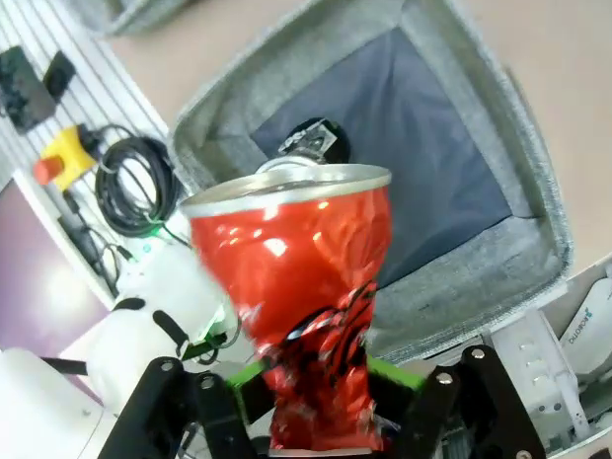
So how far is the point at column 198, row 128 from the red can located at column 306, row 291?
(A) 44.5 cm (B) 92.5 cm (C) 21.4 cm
C
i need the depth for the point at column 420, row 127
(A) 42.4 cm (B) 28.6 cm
B
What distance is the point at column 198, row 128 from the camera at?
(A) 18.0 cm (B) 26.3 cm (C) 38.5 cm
B
